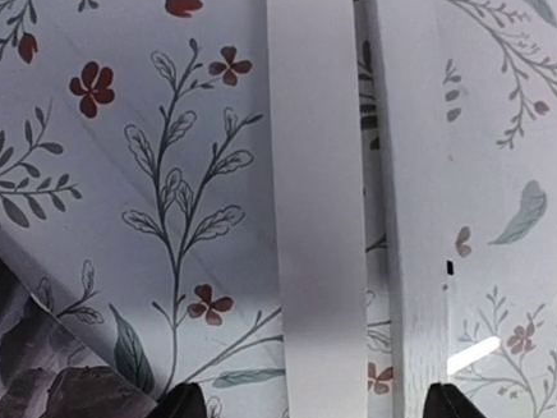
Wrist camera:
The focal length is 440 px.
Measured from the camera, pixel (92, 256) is 134 mm away.
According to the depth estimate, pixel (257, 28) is 126 mm from the camera.
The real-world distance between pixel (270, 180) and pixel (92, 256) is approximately 64 mm.
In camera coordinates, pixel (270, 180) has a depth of 132 mm.
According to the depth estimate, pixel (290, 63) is 127 mm from the camera.
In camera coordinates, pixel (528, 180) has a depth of 133 mm.
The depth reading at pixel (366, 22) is 126 mm.
